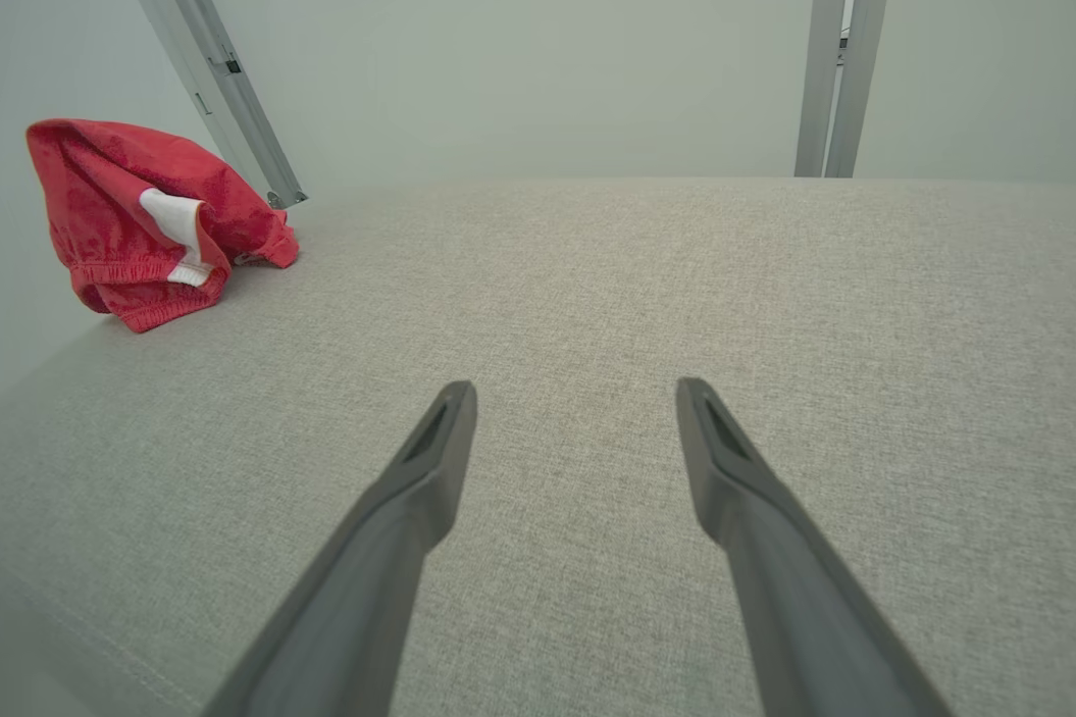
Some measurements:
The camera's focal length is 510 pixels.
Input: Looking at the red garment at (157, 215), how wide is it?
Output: approx. 14.5 centimetres
